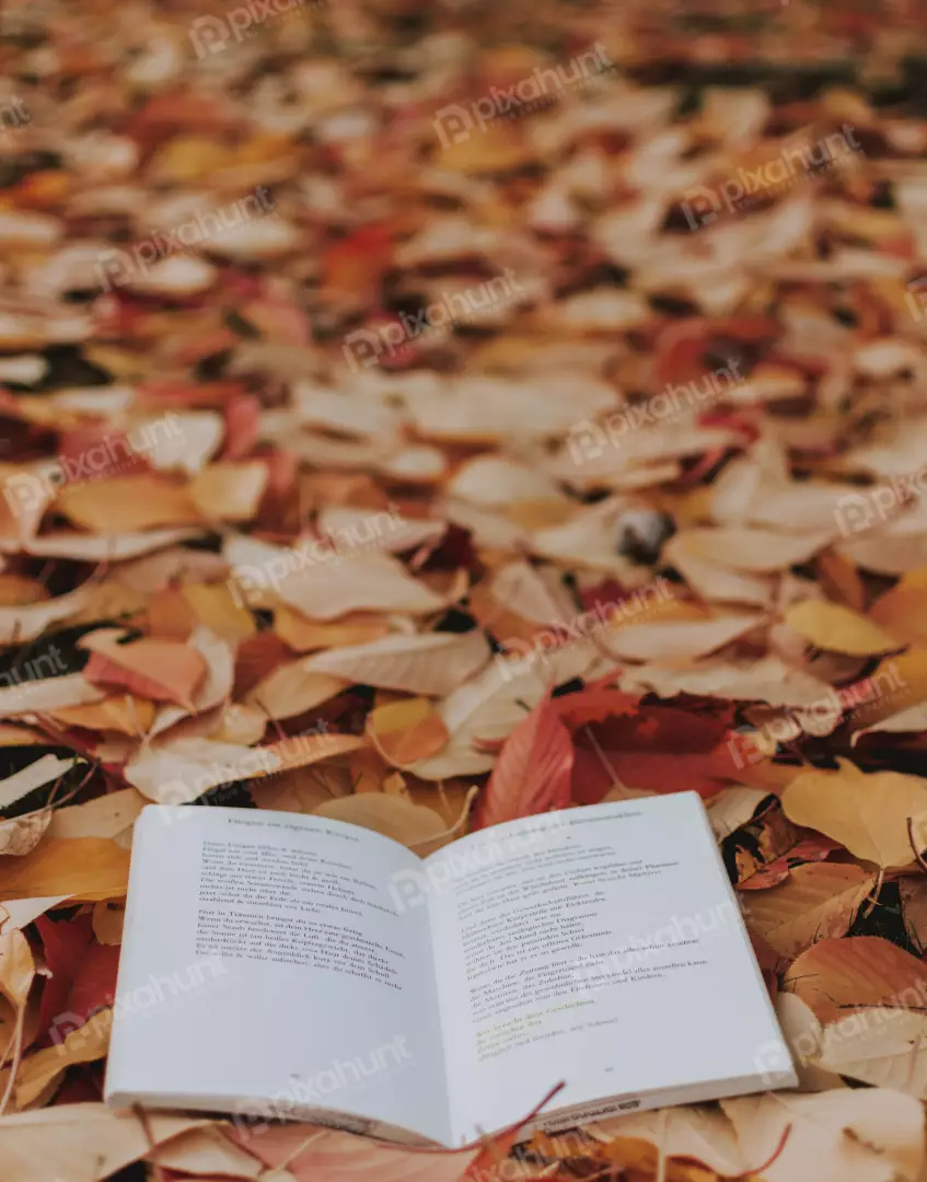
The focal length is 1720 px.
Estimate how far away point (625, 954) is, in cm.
61.6
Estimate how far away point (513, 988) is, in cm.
61.0
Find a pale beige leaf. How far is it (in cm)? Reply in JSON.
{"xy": [327, 579], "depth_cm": 78.3}
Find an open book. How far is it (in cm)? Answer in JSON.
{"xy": [437, 972], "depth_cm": 62.6}
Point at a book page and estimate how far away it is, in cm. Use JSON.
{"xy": [592, 962], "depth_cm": 61.3}
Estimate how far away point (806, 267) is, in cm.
105.7
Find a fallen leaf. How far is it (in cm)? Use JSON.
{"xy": [407, 662], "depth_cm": 73.9}
